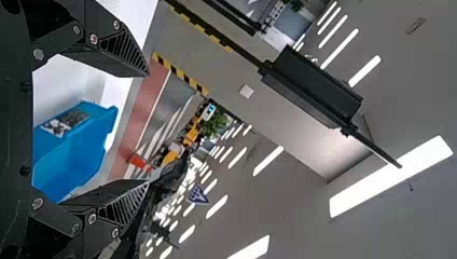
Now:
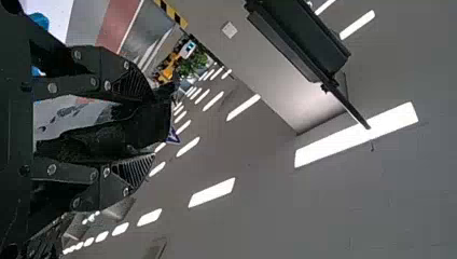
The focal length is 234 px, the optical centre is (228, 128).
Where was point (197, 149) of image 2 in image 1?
[226, 208]
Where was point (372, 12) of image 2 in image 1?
[377, 57]
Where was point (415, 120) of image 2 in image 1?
[450, 153]
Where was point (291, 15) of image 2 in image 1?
[300, 73]
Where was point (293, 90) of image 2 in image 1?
[315, 138]
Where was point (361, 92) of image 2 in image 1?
[384, 131]
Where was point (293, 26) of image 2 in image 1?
[304, 82]
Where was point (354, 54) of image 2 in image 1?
[366, 98]
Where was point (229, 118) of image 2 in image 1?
[255, 172]
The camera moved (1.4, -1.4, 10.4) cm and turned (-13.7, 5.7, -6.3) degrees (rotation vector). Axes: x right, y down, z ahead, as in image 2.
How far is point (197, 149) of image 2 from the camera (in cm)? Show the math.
In image 1: (226, 208)
Lens distortion: small
With the camera's turn undone = (226, 208) rotated by (13.7, -5.7, 6.3) degrees = (198, 148)
Parallax in x = 198 - 197 = 1 px, too small to triangulate
Depth by eye: about 552.1 cm
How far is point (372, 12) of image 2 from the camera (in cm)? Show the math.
In image 1: (377, 57)
Lens distortion: small
With the camera's turn undone = (377, 57) rotated by (13.7, -5.7, 6.3) degrees = (369, 14)
Parallax in x = 369 - 372 = -3 px, too small to triangulate
Depth by eye: about 370.6 cm
